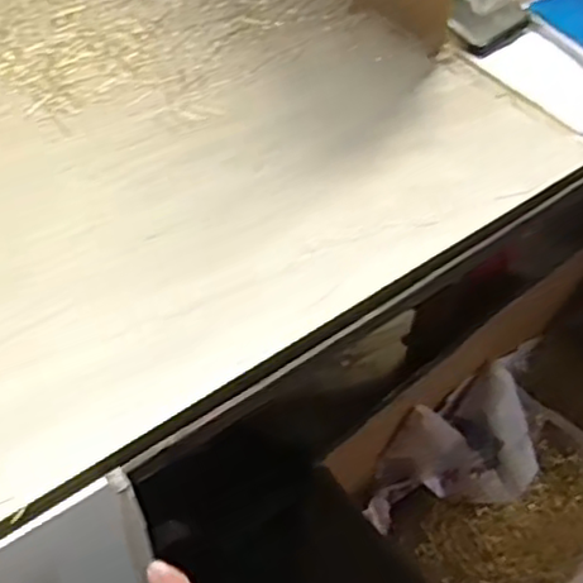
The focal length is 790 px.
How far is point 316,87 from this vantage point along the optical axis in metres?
0.66

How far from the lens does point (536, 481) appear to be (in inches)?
37.83

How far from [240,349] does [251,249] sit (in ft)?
0.27

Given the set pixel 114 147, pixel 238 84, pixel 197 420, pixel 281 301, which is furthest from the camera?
pixel 238 84

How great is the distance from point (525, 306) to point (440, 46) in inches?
17.24

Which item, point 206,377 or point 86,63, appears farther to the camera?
point 86,63

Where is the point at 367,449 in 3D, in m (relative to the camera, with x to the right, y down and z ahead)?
(0.094, 0.195, 0.991)

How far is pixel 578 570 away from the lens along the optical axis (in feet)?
3.02

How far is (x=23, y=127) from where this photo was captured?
60.5 centimetres

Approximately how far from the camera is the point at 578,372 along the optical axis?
1.05 m

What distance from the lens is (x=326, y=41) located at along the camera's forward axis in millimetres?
710

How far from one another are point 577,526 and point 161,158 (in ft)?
2.24

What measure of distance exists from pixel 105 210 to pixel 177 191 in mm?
52

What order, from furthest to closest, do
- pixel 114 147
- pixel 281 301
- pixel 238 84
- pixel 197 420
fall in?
pixel 238 84 → pixel 114 147 → pixel 281 301 → pixel 197 420

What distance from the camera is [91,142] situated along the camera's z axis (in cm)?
59.4

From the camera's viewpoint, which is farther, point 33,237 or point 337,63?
point 337,63

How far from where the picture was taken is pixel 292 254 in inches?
21.14

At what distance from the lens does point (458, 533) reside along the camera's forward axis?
2.955 feet

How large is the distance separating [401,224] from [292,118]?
0.14 meters

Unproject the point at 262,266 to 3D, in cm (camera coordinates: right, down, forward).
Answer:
(-2.0, -1.7, 52.8)

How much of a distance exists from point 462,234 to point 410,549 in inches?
20.43

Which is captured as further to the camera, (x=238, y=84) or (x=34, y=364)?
(x=238, y=84)

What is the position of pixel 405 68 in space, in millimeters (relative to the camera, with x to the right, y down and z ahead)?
(99, -194, 683)
